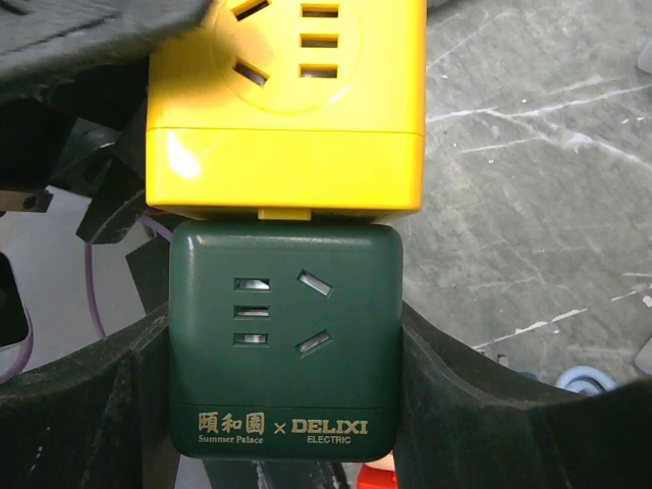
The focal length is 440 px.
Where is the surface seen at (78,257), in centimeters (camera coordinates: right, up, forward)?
(-26.1, -1.3, 45.3)

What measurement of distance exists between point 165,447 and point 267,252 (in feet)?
0.169

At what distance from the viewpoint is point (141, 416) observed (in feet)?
0.281

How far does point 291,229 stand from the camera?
0.332 feet

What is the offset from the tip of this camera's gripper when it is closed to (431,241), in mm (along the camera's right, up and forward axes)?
(95, 20, 203)

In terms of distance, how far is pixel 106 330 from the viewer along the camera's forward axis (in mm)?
441

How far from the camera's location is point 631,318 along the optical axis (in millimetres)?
311

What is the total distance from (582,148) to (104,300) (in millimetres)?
446

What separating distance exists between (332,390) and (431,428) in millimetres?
27

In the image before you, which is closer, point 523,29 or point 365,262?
point 365,262

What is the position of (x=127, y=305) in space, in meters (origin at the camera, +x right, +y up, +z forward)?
(-0.198, -0.061, 0.433)

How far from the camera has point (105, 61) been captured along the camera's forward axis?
8.0 centimetres

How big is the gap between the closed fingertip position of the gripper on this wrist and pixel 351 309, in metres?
0.052

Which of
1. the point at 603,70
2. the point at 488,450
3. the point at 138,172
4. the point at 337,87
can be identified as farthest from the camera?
the point at 603,70

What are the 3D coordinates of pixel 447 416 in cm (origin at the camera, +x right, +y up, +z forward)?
(1.9, -2.7, 7.0)

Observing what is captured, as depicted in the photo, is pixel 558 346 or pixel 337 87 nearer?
pixel 337 87

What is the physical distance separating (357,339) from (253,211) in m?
0.037

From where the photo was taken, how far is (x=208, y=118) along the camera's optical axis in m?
0.090

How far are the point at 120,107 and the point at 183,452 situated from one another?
0.444ft

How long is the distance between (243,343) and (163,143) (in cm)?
4.7

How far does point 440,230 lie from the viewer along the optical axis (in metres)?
0.350

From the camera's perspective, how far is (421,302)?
353 millimetres

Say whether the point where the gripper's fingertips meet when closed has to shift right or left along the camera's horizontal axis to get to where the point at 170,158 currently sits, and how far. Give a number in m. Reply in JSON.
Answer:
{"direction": "left", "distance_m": 0.020}

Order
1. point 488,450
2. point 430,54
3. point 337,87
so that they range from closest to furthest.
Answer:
point 488,450
point 337,87
point 430,54

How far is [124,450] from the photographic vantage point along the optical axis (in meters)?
0.079

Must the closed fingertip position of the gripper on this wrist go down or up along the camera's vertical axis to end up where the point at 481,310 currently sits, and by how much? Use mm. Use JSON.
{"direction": "down", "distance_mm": 32}

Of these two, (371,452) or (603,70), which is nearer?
(371,452)
